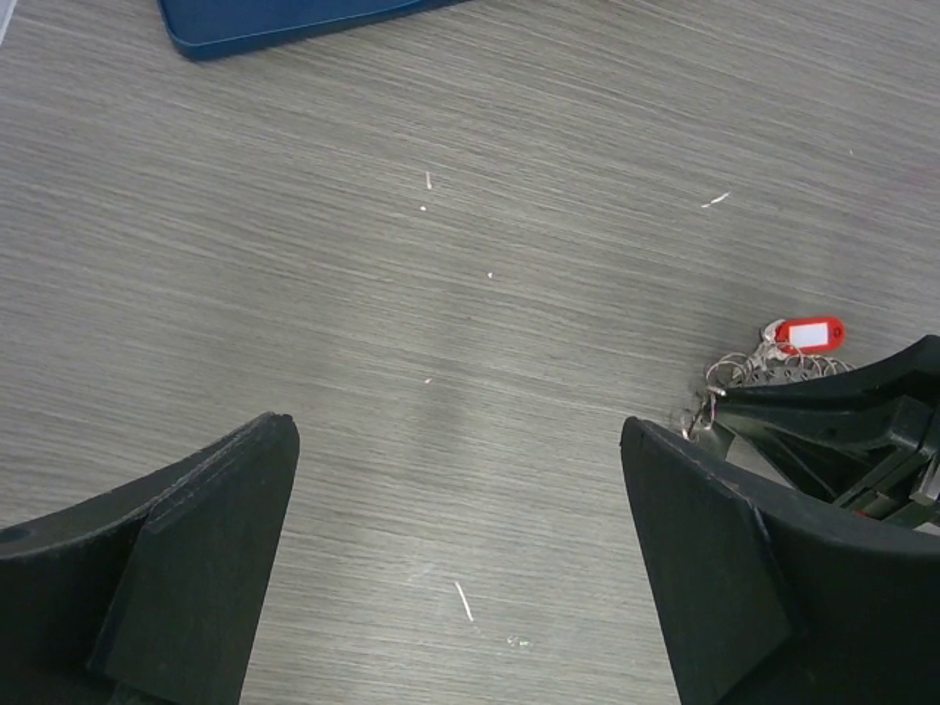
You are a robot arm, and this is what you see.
Give the horizontal offset in the image from the fingertips to the red-tagged key @ [811, 337]. Give it in centimetres. A rough figure will do. Don't use digits.

Twenty-three centimetres right.

how far till the fingertips are even with the red-tagged key @ [811, 337]
Give it in centimetres. A rough figure will do. Don't use digits.

Sixteen centimetres.

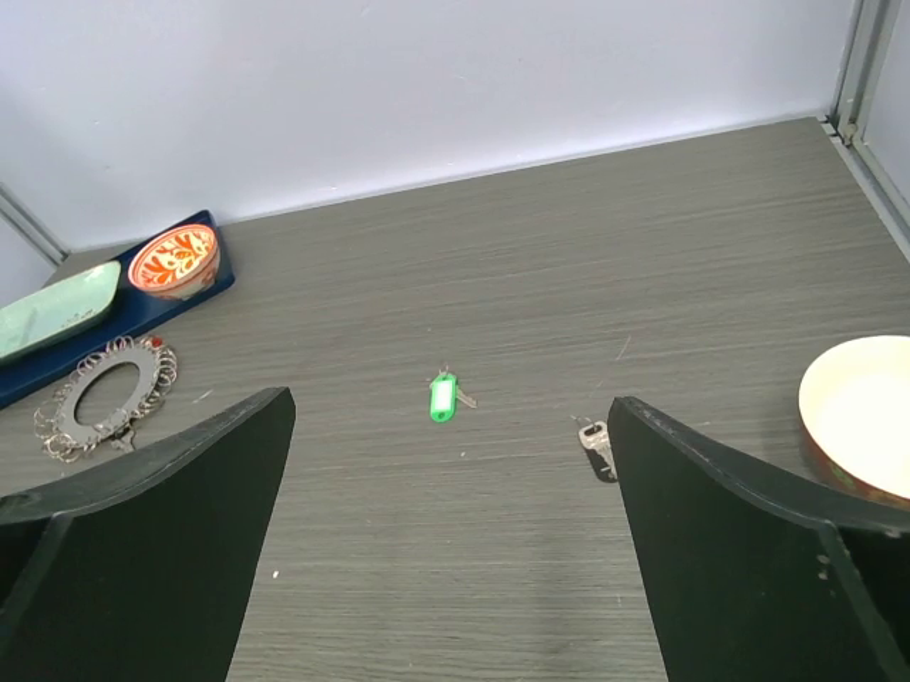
Give the horizontal offset in the image from the fingertips to the small untagged key @ [592, 432]. Give it in centimetres. A rough figure will do. Don't use digits.

Eleven centimetres right.

how far till the fingertips are even with the small untagged key @ [592, 432]
Give it in centimetres. A rough figure will do. Don't use digits.

Fourteen centimetres.

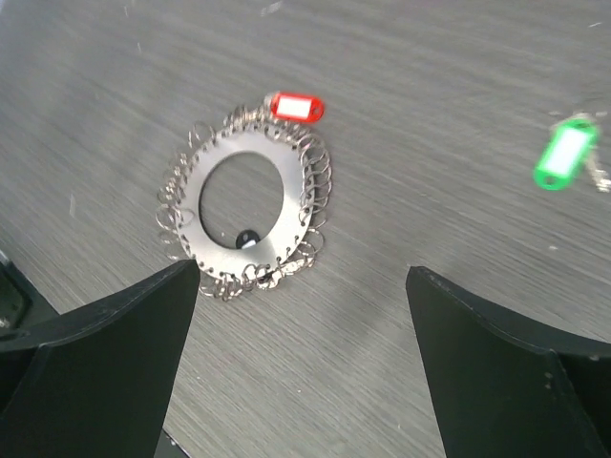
Give the horizontal offset in the image from the fingertips to the red-tagged key @ [291, 107]. Give it in centimetres. A rough figure will do. Don't use digits.

One centimetre left.

how far till the fingertips are even with the red-tagged key @ [291, 107]
Give it in centimetres. A rough figure will do. Don't use digits.

Twenty centimetres.

